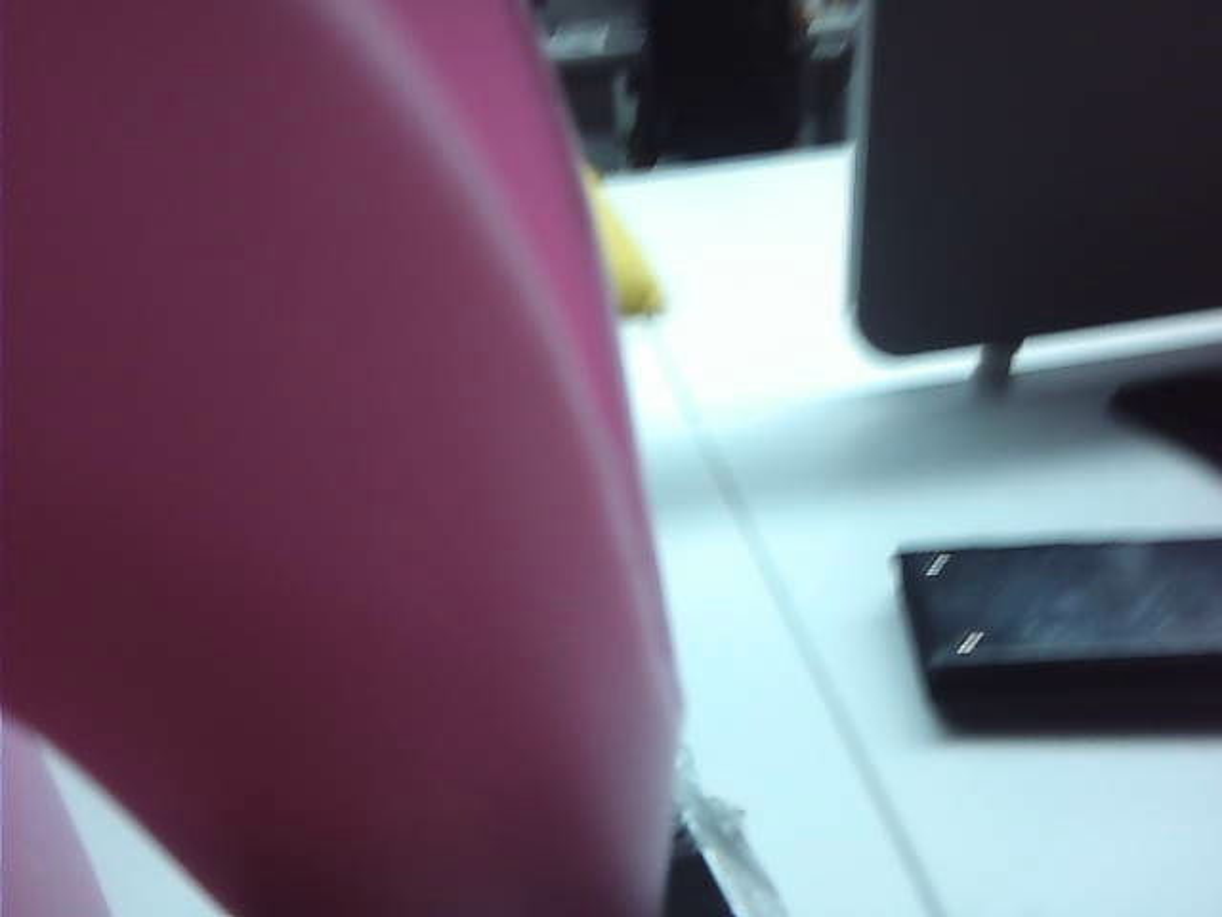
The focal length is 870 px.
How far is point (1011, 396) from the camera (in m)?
0.562
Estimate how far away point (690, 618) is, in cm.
39.6
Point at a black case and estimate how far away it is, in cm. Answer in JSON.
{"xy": [1041, 631], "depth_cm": 32.5}
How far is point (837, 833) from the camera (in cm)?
29.0
